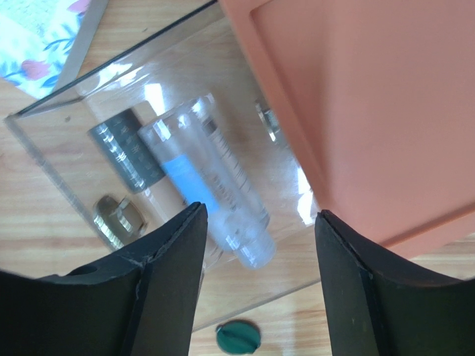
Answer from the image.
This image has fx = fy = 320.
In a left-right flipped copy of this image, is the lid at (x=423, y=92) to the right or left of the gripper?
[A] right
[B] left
[B]
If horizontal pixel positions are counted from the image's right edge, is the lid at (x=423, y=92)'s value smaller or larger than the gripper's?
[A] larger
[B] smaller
[B]
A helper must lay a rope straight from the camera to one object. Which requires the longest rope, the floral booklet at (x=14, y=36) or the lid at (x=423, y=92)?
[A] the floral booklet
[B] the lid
[A]
